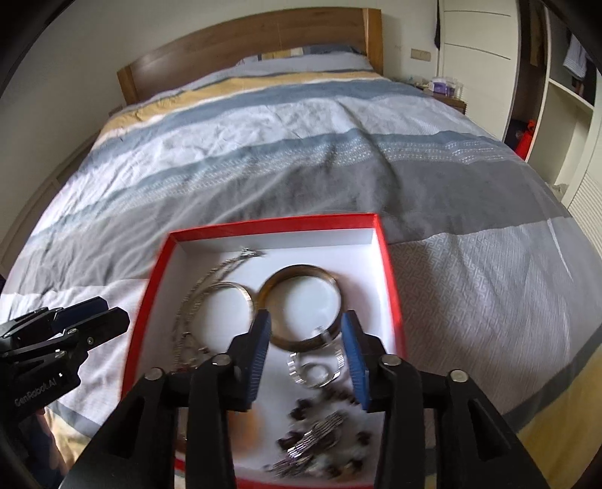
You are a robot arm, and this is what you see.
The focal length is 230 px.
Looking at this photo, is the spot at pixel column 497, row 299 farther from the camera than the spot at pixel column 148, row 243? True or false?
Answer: false
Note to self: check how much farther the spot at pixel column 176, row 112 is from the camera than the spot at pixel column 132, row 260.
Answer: It's 0.554 m farther away.
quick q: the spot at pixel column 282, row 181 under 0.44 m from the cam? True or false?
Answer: true
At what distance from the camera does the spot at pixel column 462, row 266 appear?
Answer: Close to 0.184 m.
